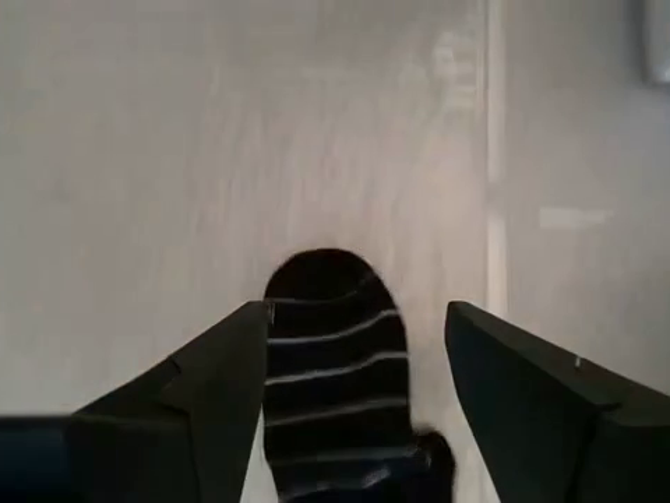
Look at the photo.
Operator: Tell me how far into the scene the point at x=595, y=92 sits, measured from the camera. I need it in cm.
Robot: 27.7 centimetres
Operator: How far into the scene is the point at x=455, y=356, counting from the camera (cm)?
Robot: 10.1 centimetres
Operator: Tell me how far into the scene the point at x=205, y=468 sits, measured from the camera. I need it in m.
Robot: 0.064 metres
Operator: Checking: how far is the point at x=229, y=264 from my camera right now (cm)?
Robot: 26.4 centimetres
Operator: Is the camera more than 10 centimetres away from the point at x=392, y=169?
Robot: yes
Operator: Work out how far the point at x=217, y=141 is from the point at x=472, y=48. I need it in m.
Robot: 0.171 metres
